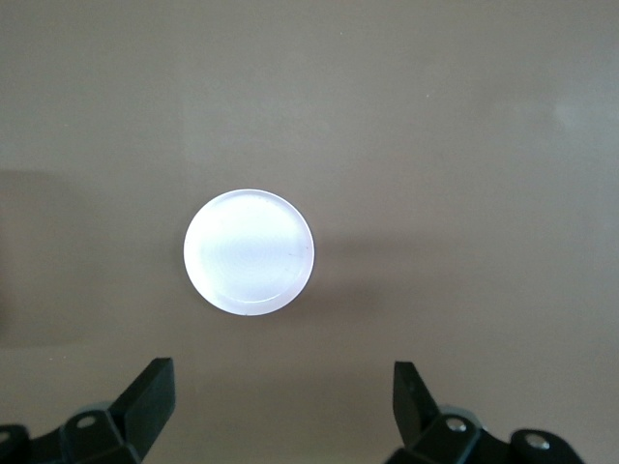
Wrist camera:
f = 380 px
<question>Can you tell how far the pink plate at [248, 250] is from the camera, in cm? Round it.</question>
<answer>55 cm</answer>
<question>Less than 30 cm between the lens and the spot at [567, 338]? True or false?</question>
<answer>false</answer>
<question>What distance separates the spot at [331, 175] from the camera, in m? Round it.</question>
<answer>0.55 m</answer>
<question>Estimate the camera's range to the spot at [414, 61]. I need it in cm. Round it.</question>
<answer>53 cm</answer>
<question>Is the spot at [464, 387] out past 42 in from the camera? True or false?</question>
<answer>false</answer>
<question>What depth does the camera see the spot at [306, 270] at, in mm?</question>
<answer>555 mm</answer>
